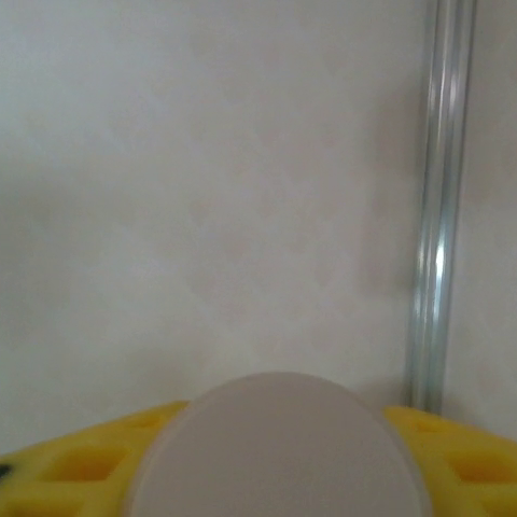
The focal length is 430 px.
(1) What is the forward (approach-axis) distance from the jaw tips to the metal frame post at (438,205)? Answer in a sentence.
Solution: The forward offset of the metal frame post at (438,205) from the gripper's fingertips along the gripper's pointing direction is 14.3 inches.
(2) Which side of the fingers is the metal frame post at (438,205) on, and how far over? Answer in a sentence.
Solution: The off-center distance of the metal frame post at (438,205) from the gripper centerline is 6.2 inches to the right.
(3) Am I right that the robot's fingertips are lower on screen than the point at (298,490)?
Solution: No.
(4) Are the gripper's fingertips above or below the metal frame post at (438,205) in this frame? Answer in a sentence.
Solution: In the frame, the gripper's fingertips are below the metal frame post at (438,205).
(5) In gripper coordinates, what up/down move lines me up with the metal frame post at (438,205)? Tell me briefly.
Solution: Move 2.4 inches down.
